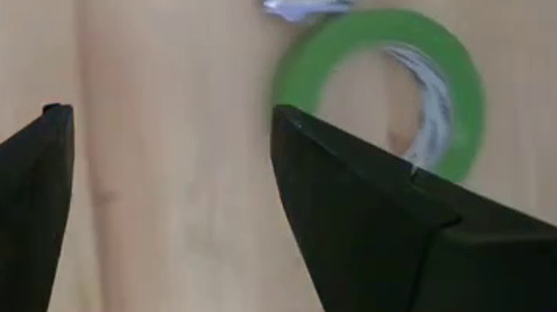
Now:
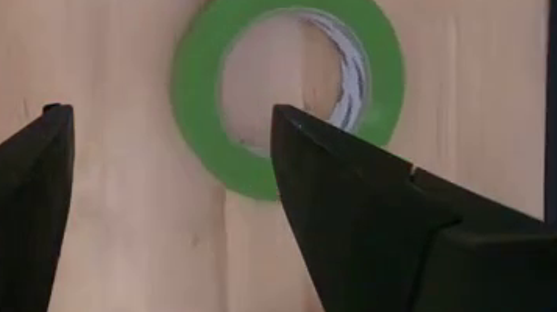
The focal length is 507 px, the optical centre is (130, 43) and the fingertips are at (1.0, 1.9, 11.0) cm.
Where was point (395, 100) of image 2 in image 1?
[476, 122]
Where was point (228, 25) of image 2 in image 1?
[322, 61]
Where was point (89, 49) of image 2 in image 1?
[194, 89]
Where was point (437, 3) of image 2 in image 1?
[503, 33]
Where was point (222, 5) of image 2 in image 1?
[312, 43]
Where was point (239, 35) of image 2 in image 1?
[332, 69]
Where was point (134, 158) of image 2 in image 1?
[239, 187]
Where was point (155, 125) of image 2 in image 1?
[257, 156]
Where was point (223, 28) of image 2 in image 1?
[318, 64]
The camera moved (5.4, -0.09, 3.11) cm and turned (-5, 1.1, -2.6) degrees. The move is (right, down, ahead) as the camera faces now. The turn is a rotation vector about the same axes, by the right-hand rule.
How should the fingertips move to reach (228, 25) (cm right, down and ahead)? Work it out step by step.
In image 1: (322, 61)
Lens distortion: small
With the camera's turn undone = (322, 61) rotated by (5, -1.1, 2.6) degrees = (311, 25)
Shift in x = 311 − 228 = 83 px
Pixels from centre = 311 − 130 = 181 px
Depth = (focal length × move right − pixels from centre × move ahead) ÷ shift = (507 × 5.4 − 181 × 3.11) ÷ 83 = (2737.8 − 562.91) ÷ 83 = 2174.89 ÷ 83 = 26.2 cm
Right of the camera = (x − centre x) × depth ÷ focal length = (228 − 130) × 26.2 ÷ 507 = 5.1 cm
Down from the camera = (y − centre y) × depth ÷ focal length = (25 − 43) × 26.2 ÷ 507 = -0.9 cm
Offset = (right, down, depth) − fingertips = (5.1, -0.9, 26.2) − (1.0, 1.9, 11.0) = (4.1, -2.8, 15.2) cm
Between the fingers? no
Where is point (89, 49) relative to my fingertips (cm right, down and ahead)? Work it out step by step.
In image 1: (194, 89)
Lens distortion: small
With the camera's turn undone = (194, 89) rotated by (5, -1.1, 2.6) degrees = (183, 47)
Shift in x = 183 − 89 = 94 px
Pixels from centre = 183 − 130 = 53 px
Depth = (focal length × move right − pixels from centre × move ahead) ÷ shift = (507 × 5.4 − 53 × 3.11) ÷ 94 = (2737.8 − 164.83) ÷ 94 = 2572.97 ÷ 94 = 27.4 cm
Right of the camera = (x − centre x) × depth ÷ focal length = (89 − 130) × 27.4 ÷ 507 = -2.2 cm
Down from the camera = (y − centre y) × depth ÷ focal length = (49 − 43) × 27.4 ÷ 507 = 0.3 cm
Offset = (right, down, depth) − fingertips = (-2.2, 0.3, 27.4) − (1.0, 1.9, 11.0) = (-3.2, -1.6, 16.4) cm
Between the fingers? no
